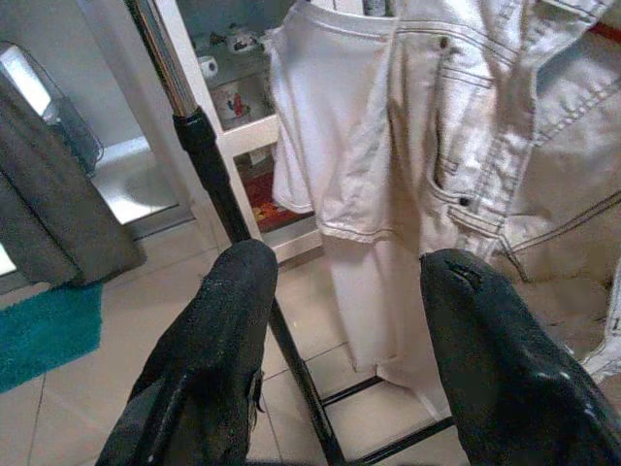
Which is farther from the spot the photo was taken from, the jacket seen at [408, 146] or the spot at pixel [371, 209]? The spot at pixel [371, 209]
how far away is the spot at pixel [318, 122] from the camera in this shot ~47.5 cm
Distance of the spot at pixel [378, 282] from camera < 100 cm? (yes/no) Yes
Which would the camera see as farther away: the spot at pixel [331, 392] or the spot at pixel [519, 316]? The spot at pixel [331, 392]
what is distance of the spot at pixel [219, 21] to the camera ~87.9 cm
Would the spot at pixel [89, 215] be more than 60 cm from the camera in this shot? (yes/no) Yes
